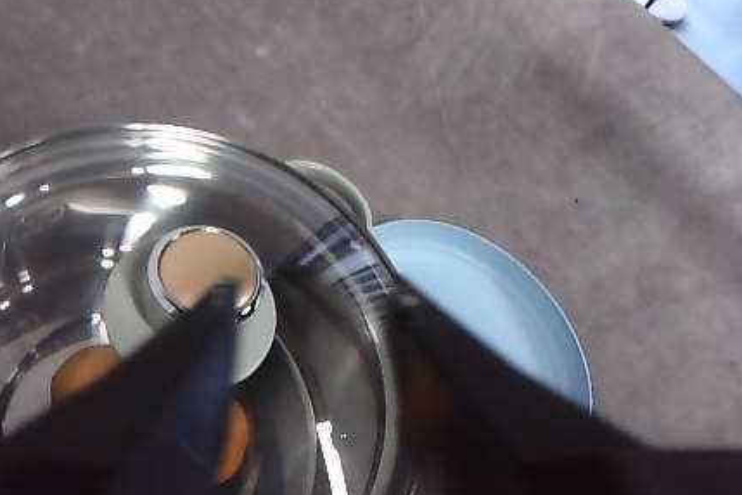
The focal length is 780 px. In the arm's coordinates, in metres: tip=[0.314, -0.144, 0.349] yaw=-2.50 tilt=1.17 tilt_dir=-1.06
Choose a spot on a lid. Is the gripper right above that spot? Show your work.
Lid: pixel (9, 300)
Going straight down, the gripper lands at: (246, 424)
Offset right in the picture ≈ -0.075 m
Offset up in the picture ≈ 0.135 m
Picture right, in the arm's axes = (cos(yaw), sin(yaw)) = (cos(-2.50), sin(-2.50)) = (-0.801, -0.598)
Picture up, in the arm's axes = (-sin(yaw), cos(yaw)) = (0.598, -0.801)
Move = offset right × picture right + offset up × picture up = -0.075 × (-0.801, -0.598) + 0.135 × (0.598, -0.801) = (0.141, -0.063) m
Goal = tip + move = (0.314, -0.144) + (0.141, -0.063) = (0.455, -0.207) m
Distance to move = √(0.141² + (-0.063)²) = 0.154 m
Lined up (within 0.02 m)? 0.154 ≥ 0.02, so no
